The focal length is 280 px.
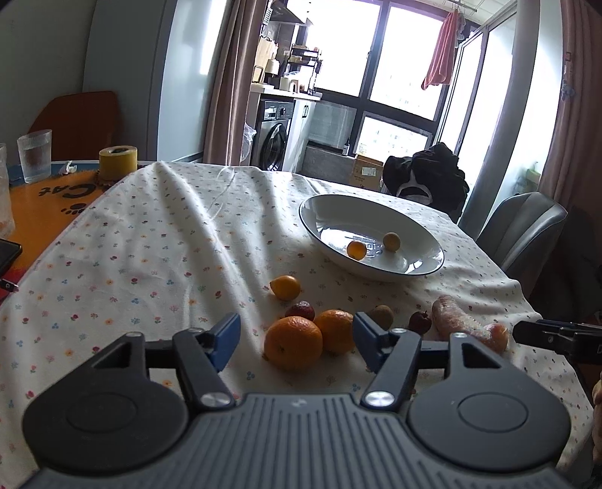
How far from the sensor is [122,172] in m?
0.436

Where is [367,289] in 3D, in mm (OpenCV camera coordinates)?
(81, 45, 312)

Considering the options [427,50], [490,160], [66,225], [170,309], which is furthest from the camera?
[427,50]

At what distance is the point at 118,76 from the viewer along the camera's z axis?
77.6 centimetres

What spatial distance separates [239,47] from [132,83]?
1.719 feet

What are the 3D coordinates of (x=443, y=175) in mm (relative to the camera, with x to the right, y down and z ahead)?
(709, -363, 1191)

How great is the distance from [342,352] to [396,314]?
9.9cm

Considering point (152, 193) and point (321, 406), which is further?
point (152, 193)

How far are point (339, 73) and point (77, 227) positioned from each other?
302.4 centimetres

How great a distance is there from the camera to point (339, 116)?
2.761m

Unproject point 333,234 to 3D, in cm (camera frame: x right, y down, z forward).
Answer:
(5.2, -2.3, 39.6)

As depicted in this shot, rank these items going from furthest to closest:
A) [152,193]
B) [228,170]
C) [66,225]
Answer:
[228,170]
[152,193]
[66,225]

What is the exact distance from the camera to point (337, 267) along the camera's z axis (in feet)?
1.088

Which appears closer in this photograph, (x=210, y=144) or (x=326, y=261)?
(x=326, y=261)

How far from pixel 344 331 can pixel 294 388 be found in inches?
2.31

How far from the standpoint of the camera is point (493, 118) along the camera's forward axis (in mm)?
1230

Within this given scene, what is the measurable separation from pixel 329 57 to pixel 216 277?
3.085 metres

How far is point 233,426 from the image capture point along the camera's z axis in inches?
1.95

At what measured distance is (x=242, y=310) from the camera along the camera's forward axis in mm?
239

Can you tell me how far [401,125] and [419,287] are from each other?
2.789 metres

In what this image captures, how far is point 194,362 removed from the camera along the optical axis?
0.242ft

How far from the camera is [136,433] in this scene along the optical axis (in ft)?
0.138

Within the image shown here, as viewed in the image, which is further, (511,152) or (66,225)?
(511,152)
